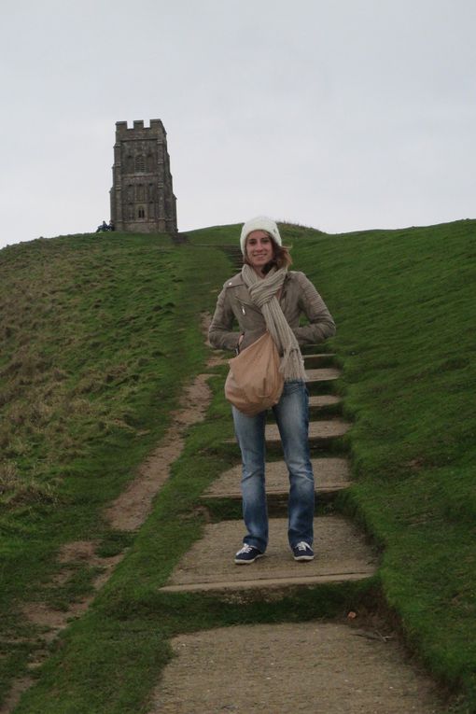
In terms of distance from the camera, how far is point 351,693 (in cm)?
477

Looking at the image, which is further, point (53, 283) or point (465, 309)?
point (53, 283)

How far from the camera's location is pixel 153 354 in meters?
19.9

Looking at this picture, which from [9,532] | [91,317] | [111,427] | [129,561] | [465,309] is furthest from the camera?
[91,317]

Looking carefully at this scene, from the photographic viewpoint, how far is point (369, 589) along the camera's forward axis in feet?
20.2

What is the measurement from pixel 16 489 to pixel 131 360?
9.35 meters

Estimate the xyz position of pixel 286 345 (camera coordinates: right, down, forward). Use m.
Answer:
(0.38, -0.09, 6.87)

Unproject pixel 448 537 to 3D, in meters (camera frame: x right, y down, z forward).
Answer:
(1.61, 1.38, 6.71)

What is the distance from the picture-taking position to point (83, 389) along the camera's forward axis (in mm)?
17969

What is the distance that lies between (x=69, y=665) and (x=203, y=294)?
2348 cm

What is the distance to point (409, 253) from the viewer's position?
2647 centimetres

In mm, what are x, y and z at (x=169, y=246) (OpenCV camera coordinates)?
(-3536, -5677, 45188)

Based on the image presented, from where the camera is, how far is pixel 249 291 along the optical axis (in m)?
7.02

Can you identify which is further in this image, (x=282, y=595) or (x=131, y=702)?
(x=282, y=595)

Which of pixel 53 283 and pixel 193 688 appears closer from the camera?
pixel 193 688

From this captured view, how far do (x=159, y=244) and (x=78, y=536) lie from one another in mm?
42019

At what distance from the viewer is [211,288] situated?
29.5 metres

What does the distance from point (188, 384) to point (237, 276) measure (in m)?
9.43

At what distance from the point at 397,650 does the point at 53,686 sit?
209 centimetres

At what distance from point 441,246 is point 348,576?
20213 mm

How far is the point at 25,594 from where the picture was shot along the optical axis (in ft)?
23.5

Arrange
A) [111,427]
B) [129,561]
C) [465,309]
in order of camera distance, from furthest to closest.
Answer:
[465,309], [111,427], [129,561]

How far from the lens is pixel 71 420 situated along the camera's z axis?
14938 millimetres
